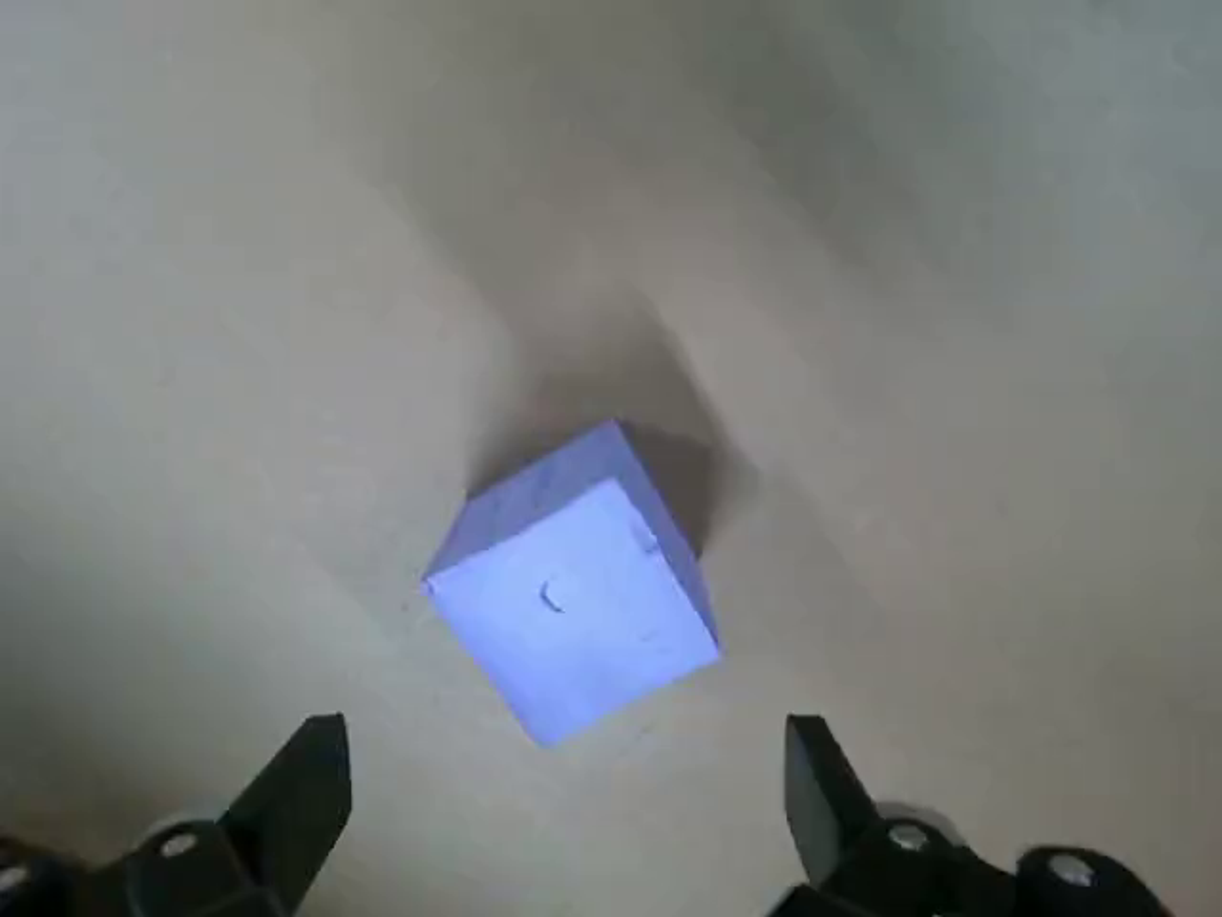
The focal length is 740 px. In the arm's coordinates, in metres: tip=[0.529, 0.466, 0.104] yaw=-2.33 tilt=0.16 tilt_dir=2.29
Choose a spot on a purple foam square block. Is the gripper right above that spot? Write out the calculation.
Purple foam square block: pixel (562, 577)
Spot straight below the gripper: (582, 635)
Error right in the picture ≈ -0.005 m
Error up in the picture ≈ 0.016 m
Picture right, in the arm's axes = (cos(yaw), sin(yaw)) = (cos(-2.33), sin(-2.33)) = (-0.688, -0.725)
Picture up, in the arm's axes = (-sin(yaw), cos(yaw)) = (0.725, -0.688)
Move = error right × picture right + error up × picture up = -0.005 × (-0.688, -0.725) + 0.016 × (0.725, -0.688) = (0.015, -0.007) m
New position = tip + move = (0.529, 0.466) + (0.015, -0.007) = (0.544, 0.459) m
Length of the move = √(0.015² + (-0.007)²) = 0.017 m
Lined up (within 0.02 m)? 0.017 < 0.02, so yes
